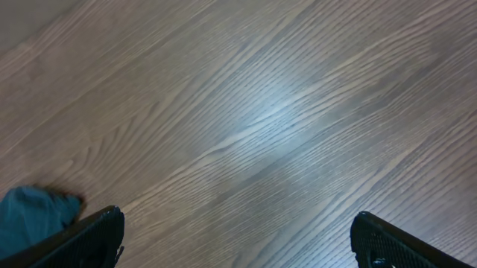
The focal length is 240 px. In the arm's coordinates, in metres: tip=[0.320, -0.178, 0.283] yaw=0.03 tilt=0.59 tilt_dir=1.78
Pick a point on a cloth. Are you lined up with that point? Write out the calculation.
Cloth: at (39, 212)
Spot straight below the gripper: (259, 178)
Offset right in the picture ~ -0.345 m
Offset up in the picture ~ -0.060 m
Picture right, in the arm's axes = (cos(yaw), sin(yaw)) = (cos(0.03), sin(0.03)) = (1.000, 0.030)
Picture up, in the arm's axes = (-sin(yaw), cos(yaw)) = (-0.030, 1.000)
Move = offset right * picture right + offset up * picture up = -0.345 * (1.000, 0.030) + (-0.060) * (-0.030, 1.000) = (-0.343, -0.070) m
Goal = tip + move = (0.320, -0.178) + (-0.343, -0.070) = (-0.023, -0.248) m
Length of the move = sqrt((-0.343)**2 + (-0.070)**2) = 0.350 m
Lined up (within 0.02 m)? 0.350 >= 0.02, so no
